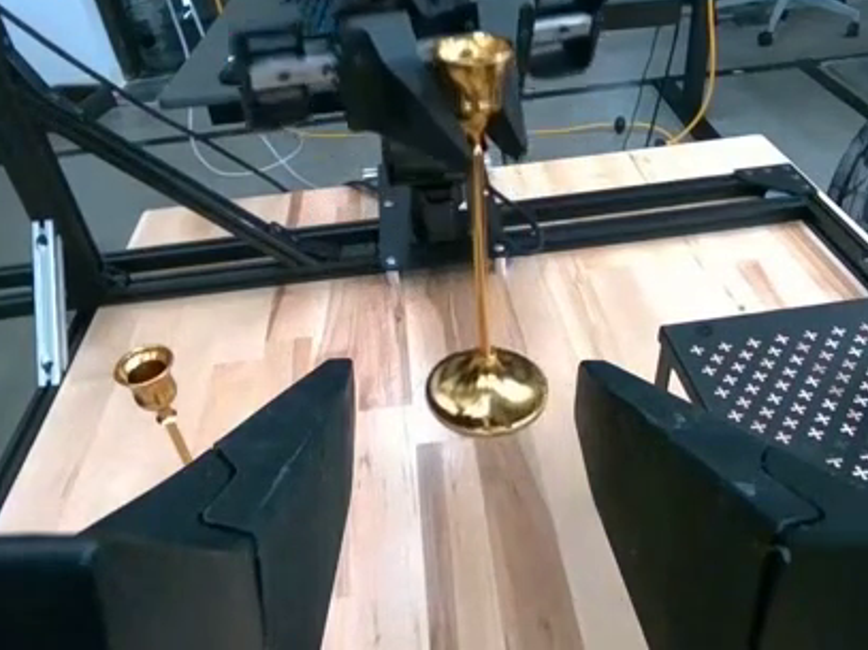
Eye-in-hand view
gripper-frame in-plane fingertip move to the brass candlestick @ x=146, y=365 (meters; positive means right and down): -0.162, 0.132
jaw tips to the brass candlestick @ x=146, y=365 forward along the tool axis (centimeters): 24.7
